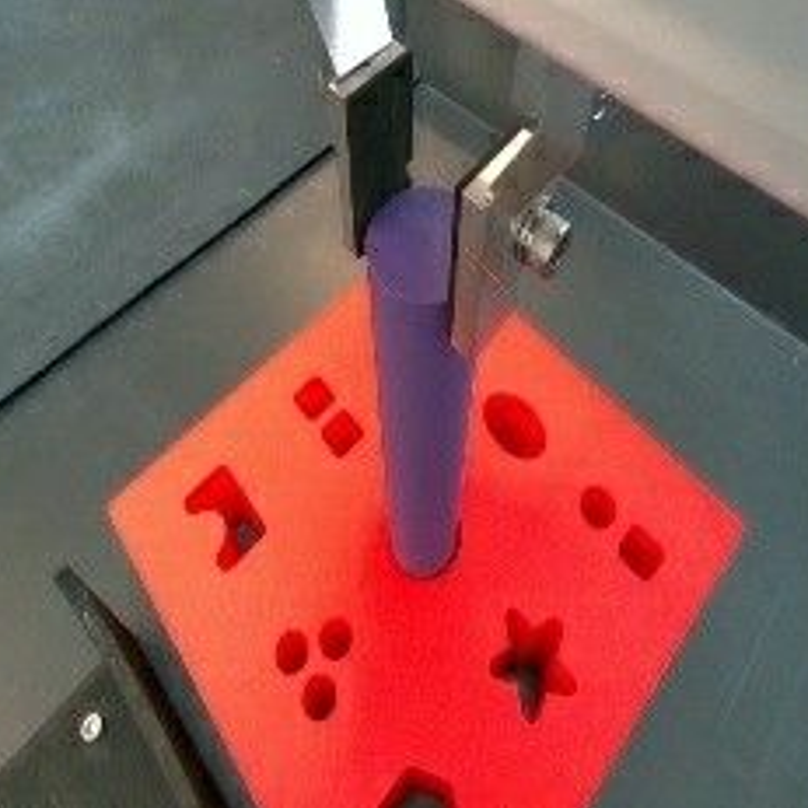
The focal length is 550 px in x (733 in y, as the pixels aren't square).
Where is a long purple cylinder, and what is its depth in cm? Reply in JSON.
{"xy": [421, 379], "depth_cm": 15.5}
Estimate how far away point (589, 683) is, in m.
0.236
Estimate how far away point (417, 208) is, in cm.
14.8
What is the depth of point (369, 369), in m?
0.317
